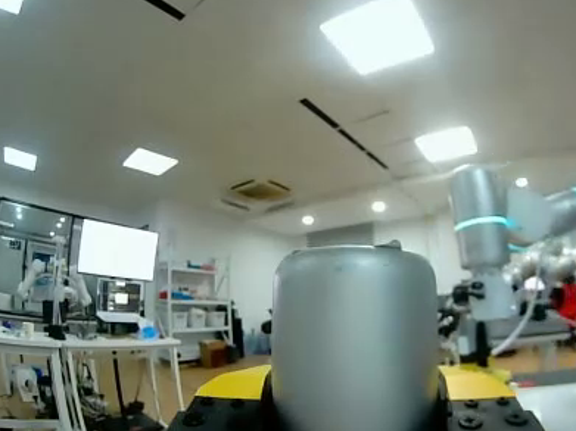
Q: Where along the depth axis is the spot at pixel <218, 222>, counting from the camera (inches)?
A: 212.7 inches
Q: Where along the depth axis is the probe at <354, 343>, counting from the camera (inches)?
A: 2.8 inches
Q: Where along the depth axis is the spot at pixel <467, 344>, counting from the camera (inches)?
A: 16.9 inches
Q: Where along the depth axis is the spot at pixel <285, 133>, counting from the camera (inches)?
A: 122.8 inches
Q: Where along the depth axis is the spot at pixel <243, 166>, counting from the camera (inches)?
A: 152.5 inches
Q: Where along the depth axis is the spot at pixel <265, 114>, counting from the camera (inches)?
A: 110.7 inches
